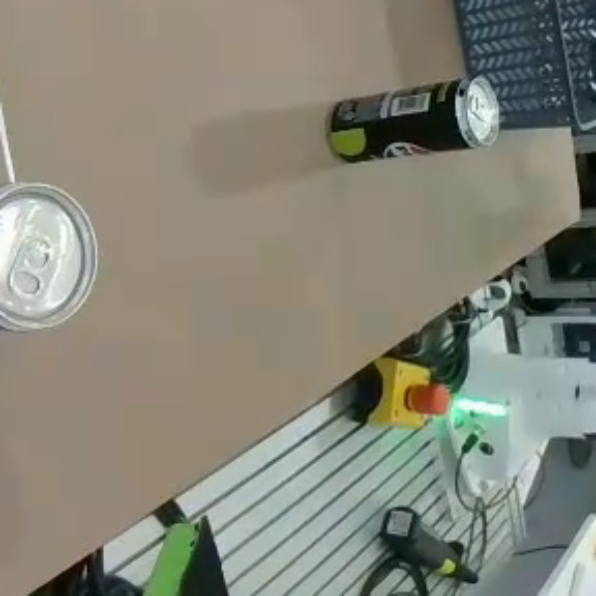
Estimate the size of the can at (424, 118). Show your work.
Actual span ≈ 14.5 cm
Edges: (330, 130), (498, 109)
Span in pixels = √((498 − 330)² + (130 − 109)²) = 169 px
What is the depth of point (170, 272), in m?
0.497
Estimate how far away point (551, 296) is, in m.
2.838
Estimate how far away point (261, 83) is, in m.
0.569
